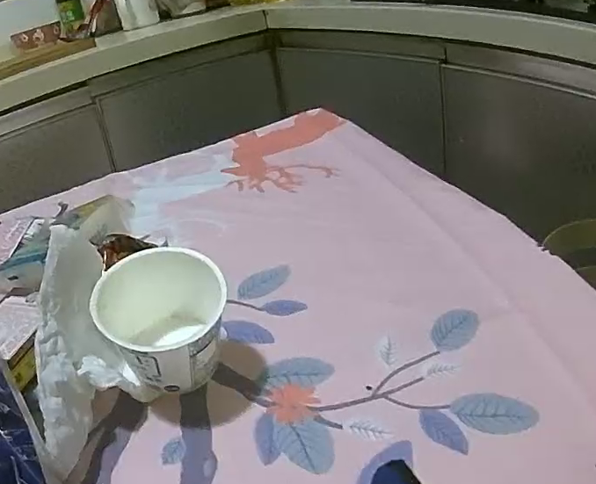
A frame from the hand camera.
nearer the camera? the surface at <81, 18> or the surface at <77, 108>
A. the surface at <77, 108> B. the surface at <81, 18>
A
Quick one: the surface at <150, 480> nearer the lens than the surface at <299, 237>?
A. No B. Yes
B
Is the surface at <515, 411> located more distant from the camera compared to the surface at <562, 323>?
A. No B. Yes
A
